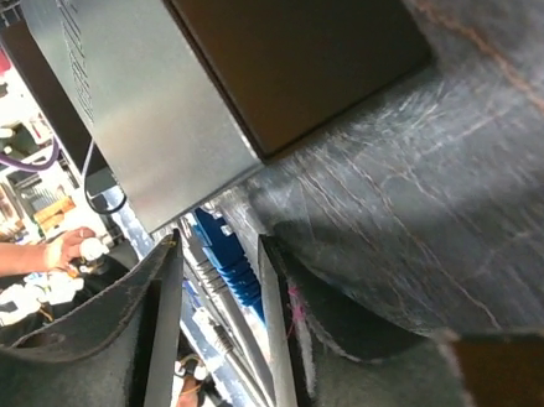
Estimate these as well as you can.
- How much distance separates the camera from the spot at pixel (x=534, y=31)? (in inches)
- Looks like 1.8 inches.
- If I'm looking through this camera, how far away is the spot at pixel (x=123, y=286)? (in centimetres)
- About 10.0 centimetres from the camera.
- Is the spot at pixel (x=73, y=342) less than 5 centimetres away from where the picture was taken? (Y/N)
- N.
